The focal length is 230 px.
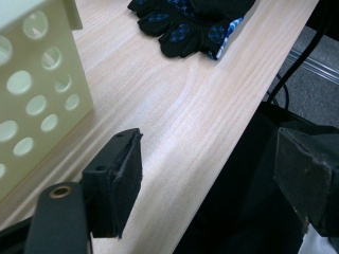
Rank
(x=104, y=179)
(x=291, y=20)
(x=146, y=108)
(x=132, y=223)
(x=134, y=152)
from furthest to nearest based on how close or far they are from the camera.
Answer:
1. (x=291, y=20)
2. (x=146, y=108)
3. (x=132, y=223)
4. (x=134, y=152)
5. (x=104, y=179)

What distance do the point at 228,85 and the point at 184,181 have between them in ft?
0.26

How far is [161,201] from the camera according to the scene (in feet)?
0.40

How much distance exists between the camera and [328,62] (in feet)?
3.40

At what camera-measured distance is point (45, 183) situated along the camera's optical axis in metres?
0.12

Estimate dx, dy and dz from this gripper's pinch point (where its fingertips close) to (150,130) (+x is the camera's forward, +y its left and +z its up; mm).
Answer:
(31, 31, 5)

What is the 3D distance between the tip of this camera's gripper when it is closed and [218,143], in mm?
31

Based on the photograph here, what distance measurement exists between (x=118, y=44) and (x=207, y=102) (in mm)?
82

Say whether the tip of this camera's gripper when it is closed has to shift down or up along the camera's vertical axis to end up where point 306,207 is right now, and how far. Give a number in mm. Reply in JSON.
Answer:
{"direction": "down", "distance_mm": 20}

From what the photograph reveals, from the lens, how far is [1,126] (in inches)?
3.72

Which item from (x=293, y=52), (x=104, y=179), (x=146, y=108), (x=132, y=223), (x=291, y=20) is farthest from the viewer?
(x=293, y=52)

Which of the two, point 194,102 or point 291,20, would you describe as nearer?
point 194,102

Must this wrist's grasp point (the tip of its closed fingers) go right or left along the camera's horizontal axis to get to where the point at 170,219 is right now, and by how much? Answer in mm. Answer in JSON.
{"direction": "left", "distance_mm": 19}

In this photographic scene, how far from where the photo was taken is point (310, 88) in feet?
3.11

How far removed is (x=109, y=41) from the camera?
0.584ft

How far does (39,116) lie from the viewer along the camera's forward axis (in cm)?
10.9

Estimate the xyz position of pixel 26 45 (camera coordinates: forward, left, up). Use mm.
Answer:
(83, 49, 28)

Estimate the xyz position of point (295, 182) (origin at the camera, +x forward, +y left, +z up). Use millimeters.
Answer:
(79, -46, -20)

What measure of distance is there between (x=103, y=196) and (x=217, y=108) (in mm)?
106

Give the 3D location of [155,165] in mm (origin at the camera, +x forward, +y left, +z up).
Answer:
(132, 8, -22)

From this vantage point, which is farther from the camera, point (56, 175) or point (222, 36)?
point (222, 36)

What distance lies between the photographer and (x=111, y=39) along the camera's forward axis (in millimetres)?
179

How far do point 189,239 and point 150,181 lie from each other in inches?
5.71

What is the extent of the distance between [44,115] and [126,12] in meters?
0.13

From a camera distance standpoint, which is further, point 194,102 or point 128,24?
point 128,24

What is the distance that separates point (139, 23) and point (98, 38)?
3.4 cm

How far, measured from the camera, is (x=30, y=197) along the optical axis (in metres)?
0.12
